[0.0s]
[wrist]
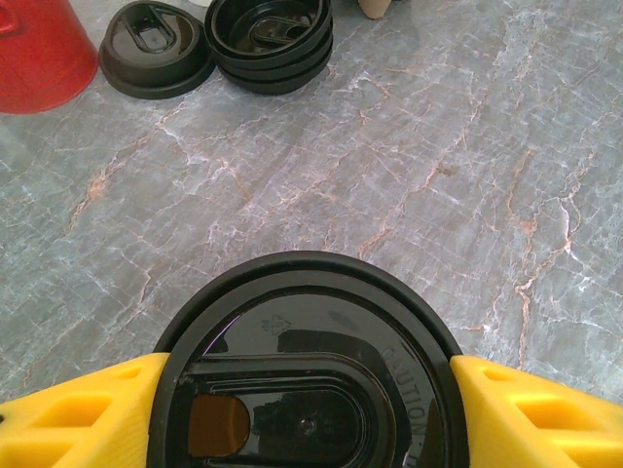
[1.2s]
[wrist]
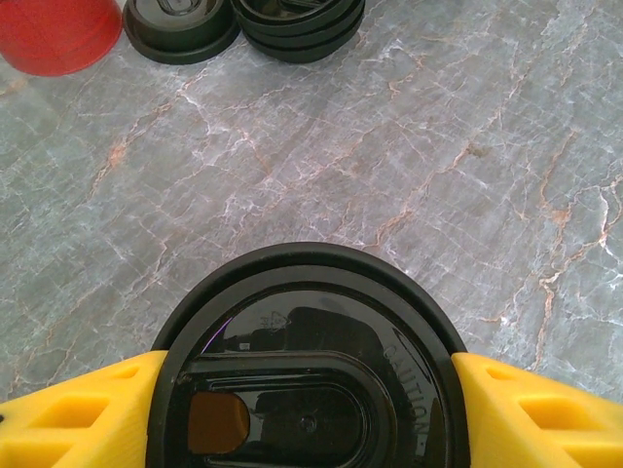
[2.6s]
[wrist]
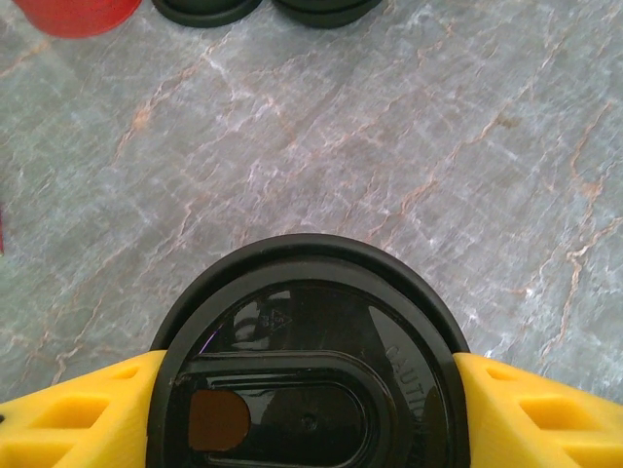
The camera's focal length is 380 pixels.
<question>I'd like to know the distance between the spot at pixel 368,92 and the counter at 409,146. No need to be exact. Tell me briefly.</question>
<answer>Close to 5 centimetres.</answer>
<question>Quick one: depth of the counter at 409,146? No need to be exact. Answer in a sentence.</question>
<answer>That's 24 centimetres.</answer>
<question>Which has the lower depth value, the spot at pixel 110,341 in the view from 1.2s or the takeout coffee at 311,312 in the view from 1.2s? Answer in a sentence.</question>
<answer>The takeout coffee at 311,312 in the view from 1.2s is nearer the lens.</answer>
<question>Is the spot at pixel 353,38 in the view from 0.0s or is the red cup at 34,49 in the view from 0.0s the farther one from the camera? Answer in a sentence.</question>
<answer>That would be the spot at pixel 353,38 in the view from 0.0s.</answer>
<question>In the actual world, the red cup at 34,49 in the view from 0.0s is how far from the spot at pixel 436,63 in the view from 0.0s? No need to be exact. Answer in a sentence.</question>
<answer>My estimate is 29 centimetres.</answer>
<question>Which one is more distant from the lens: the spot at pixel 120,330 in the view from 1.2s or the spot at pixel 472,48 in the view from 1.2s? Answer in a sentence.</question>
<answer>The spot at pixel 472,48 in the view from 1.2s, it's more distant.</answer>
